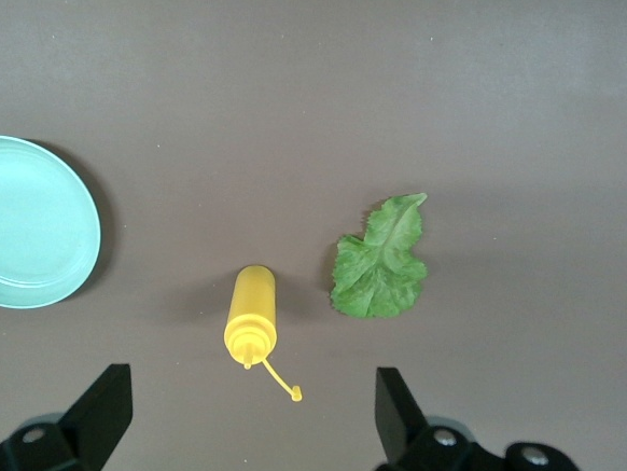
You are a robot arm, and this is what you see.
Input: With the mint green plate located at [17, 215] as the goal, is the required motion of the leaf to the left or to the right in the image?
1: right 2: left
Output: 2: left
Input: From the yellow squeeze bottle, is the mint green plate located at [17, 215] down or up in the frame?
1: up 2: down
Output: 1: up
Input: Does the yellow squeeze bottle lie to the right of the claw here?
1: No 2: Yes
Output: 1: No
